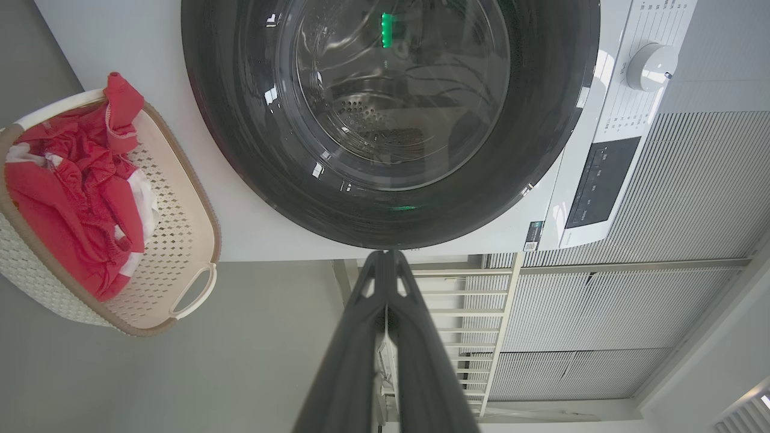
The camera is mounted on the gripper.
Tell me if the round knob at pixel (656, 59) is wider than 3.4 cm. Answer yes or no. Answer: Yes
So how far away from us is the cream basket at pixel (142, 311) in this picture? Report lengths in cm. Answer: 40.8 cm, roughly.
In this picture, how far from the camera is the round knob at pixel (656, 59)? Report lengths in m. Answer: Roughly 0.339 m.
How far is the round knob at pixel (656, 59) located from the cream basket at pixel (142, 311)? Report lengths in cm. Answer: The distance is about 76.0 cm.
